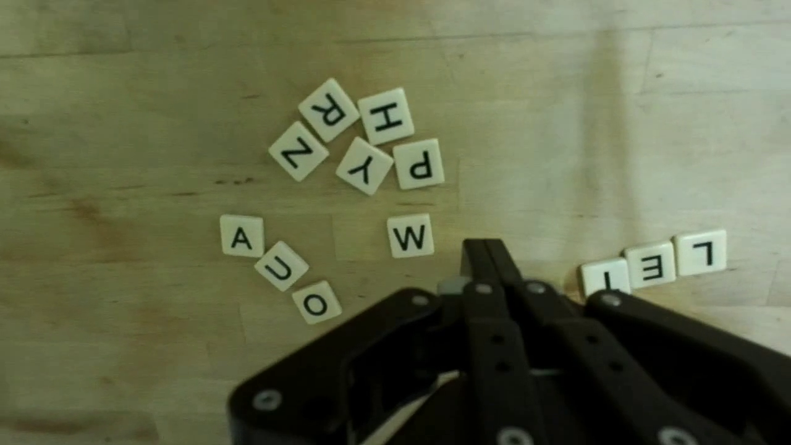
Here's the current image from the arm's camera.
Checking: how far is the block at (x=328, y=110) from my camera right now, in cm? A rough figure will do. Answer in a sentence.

Measured from the camera, the block at (x=328, y=110) is 18 centimeters away.

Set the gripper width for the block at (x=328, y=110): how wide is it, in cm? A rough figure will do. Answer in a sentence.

The estimated width of the block at (x=328, y=110) is 2 centimeters.

